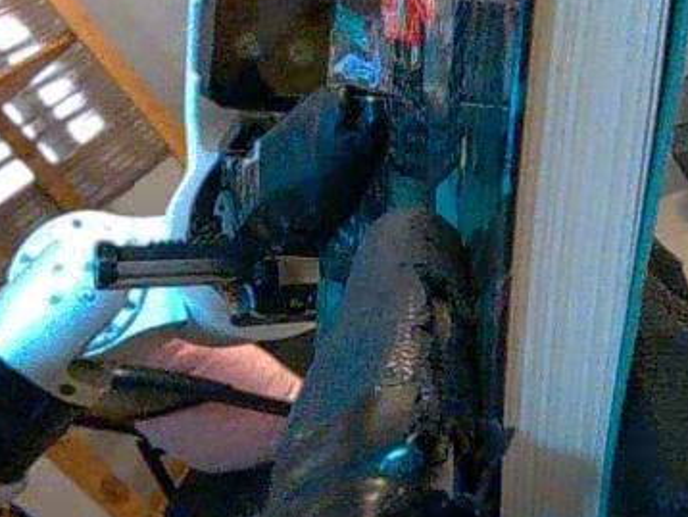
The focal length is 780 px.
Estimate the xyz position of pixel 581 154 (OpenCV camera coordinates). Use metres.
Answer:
(0.019, -0.008, 0.059)

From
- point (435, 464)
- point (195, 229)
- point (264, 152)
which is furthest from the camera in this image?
point (195, 229)

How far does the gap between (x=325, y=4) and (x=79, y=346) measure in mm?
160

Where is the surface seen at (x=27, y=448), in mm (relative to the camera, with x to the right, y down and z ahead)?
(-121, 72, 324)

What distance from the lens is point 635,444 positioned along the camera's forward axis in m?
0.062

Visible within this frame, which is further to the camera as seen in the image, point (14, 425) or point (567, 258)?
point (14, 425)

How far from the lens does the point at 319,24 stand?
9.87 inches

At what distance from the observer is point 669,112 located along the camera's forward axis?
5.8cm

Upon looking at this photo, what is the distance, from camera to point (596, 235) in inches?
2.32

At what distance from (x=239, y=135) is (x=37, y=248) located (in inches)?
4.60

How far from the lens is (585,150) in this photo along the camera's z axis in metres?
0.058

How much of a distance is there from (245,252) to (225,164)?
39mm

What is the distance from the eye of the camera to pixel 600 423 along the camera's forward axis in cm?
6.2

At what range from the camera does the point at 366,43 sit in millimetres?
173

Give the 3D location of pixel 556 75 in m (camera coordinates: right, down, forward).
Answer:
(0.017, -0.014, 0.058)

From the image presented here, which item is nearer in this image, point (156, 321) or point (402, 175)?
point (402, 175)

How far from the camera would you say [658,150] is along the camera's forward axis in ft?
0.189

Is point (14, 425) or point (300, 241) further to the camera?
point (14, 425)

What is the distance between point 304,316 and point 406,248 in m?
0.156

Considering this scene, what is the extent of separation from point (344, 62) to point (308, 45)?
0.058 m

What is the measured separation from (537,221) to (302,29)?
204 millimetres

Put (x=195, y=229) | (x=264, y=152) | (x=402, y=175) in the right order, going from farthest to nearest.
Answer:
(x=195, y=229), (x=264, y=152), (x=402, y=175)

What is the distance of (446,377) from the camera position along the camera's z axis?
6.3 centimetres
